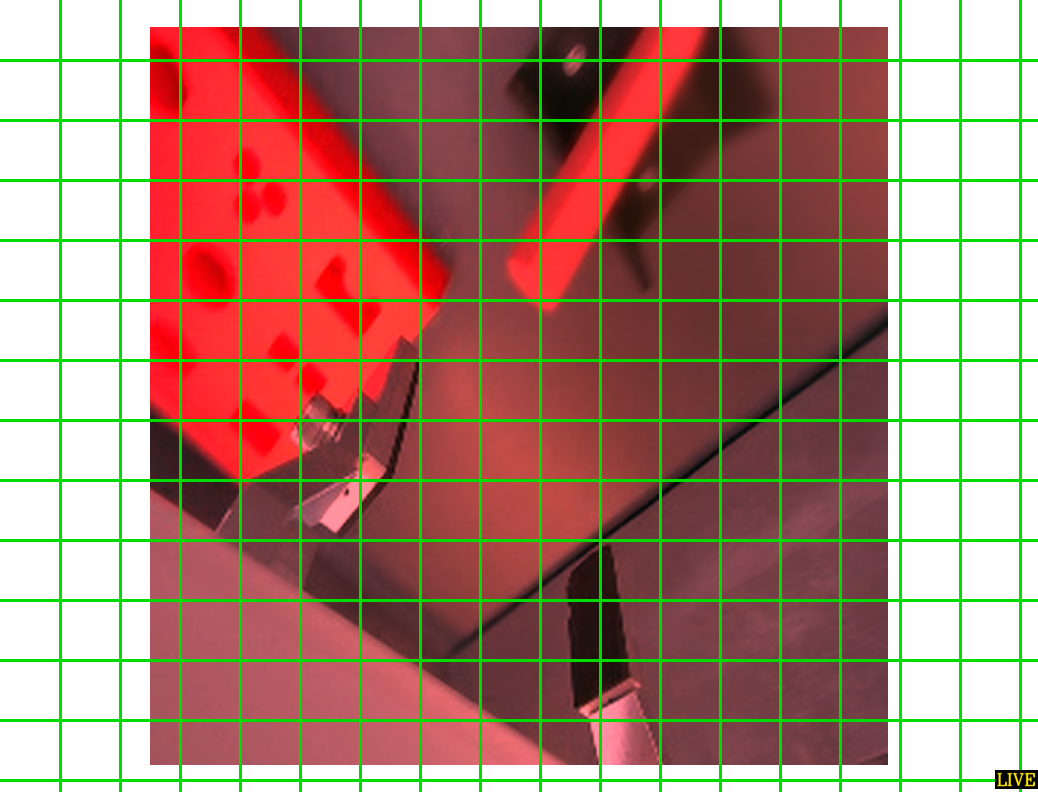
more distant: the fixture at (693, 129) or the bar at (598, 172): fixture
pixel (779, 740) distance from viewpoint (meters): 0.366
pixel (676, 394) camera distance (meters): 0.387
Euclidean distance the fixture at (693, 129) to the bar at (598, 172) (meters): 0.103
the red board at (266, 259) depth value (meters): 0.311
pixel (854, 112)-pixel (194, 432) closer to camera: pixel (854, 112)
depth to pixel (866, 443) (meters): 0.344
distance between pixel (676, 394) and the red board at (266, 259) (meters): 0.327
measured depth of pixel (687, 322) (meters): 0.360
